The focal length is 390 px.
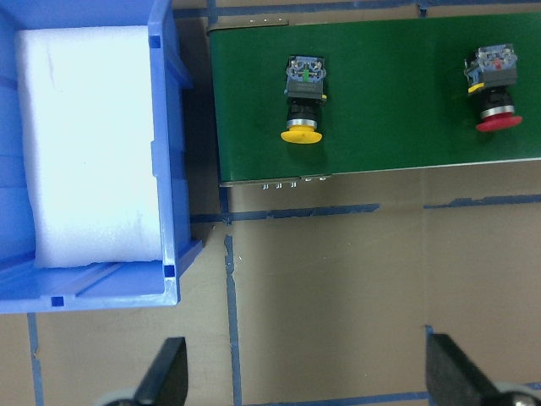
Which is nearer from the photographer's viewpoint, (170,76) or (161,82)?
(161,82)

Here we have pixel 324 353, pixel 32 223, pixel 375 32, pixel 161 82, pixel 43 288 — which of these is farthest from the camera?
pixel 324 353

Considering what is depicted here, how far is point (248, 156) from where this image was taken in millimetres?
392

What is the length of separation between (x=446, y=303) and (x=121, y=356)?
0.401m

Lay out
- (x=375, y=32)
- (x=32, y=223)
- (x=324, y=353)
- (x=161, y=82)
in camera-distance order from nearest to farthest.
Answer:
1. (x=161, y=82)
2. (x=375, y=32)
3. (x=32, y=223)
4. (x=324, y=353)

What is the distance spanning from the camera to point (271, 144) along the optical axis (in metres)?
0.392

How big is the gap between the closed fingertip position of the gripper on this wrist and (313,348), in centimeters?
34.0

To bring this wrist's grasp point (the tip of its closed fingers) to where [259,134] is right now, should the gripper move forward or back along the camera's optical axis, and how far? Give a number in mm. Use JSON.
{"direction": "forward", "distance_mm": 231}

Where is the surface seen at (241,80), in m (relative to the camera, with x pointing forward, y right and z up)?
(0.387, -0.033, 0.120)

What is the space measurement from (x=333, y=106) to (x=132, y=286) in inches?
10.17

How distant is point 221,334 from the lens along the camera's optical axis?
47.3 centimetres

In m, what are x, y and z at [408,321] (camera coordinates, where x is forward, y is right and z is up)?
(0.479, 0.165, -0.146)

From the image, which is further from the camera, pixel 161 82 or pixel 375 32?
pixel 375 32

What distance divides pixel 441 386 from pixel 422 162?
0.301m

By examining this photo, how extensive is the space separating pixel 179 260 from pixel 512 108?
0.344 meters

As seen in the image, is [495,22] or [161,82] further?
[495,22]

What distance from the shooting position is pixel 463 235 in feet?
1.557

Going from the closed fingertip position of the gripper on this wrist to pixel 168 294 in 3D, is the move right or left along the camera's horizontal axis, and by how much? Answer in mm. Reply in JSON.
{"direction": "left", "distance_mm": 101}

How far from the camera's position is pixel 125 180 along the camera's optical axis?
1.399 feet

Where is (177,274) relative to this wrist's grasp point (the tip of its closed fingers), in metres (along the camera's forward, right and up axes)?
(0.173, -0.094, -0.003)

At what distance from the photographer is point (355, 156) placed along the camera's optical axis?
0.396 meters

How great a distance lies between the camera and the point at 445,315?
0.479m

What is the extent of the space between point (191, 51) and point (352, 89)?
0.194 meters

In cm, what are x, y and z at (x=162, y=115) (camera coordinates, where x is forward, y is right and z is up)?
(32.5, -9.3, 7.2)

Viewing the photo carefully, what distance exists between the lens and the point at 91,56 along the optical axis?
0.419 m

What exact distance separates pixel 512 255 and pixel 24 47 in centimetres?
60.9

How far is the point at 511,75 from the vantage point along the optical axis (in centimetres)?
37.3
